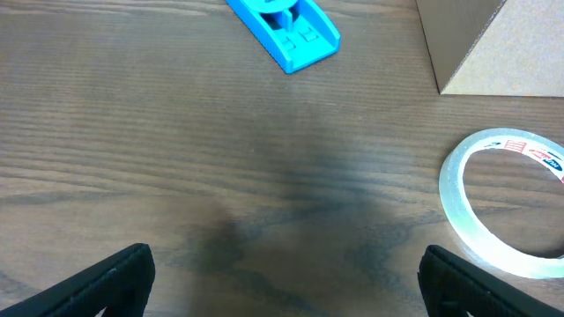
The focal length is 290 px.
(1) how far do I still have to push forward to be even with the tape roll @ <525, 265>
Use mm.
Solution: Approx. 42 mm.
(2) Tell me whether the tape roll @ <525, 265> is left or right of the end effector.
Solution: Right.
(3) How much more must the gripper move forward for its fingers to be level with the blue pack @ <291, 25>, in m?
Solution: Approx. 0.193 m.
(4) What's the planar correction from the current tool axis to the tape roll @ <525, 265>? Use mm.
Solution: Right 132 mm, then down 47 mm.
